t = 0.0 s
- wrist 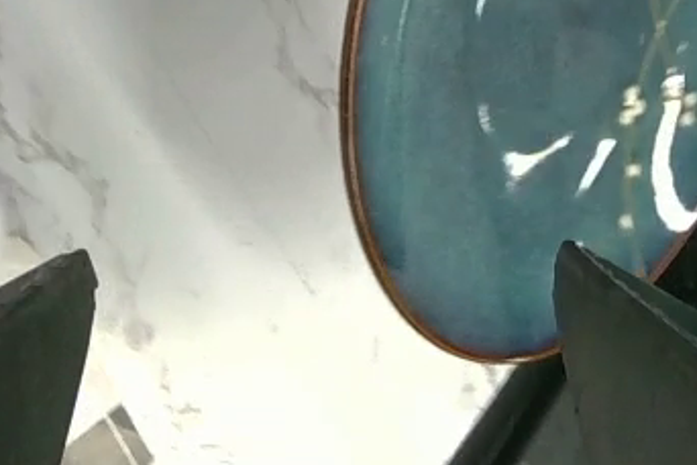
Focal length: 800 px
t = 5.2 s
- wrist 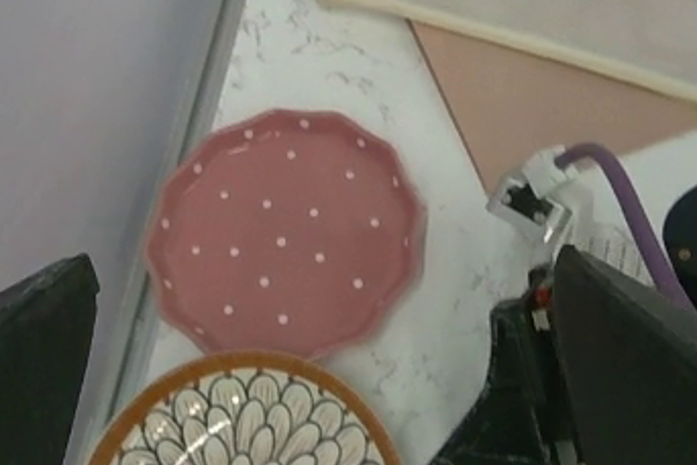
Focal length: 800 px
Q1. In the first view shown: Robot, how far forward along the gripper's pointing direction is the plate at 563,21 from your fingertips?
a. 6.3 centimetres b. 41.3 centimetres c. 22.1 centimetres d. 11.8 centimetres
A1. d.

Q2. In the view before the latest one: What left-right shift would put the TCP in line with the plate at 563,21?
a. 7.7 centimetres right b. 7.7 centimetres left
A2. a.

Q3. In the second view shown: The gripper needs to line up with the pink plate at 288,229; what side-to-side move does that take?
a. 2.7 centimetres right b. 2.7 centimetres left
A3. b.

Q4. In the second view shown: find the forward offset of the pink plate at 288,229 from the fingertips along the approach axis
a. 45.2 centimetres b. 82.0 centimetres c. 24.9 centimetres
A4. c.

